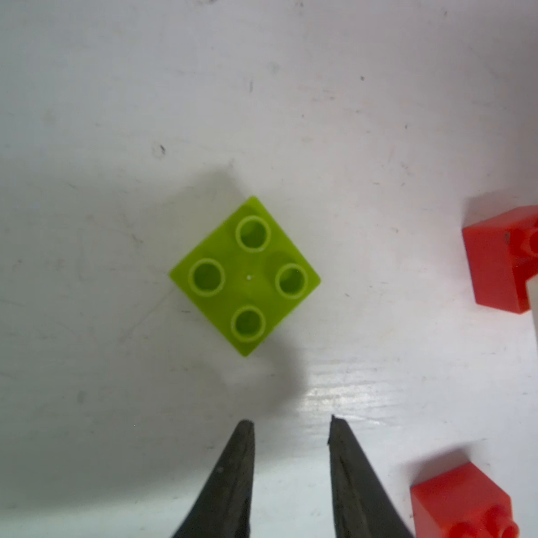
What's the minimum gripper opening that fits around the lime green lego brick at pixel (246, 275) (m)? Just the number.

0.031

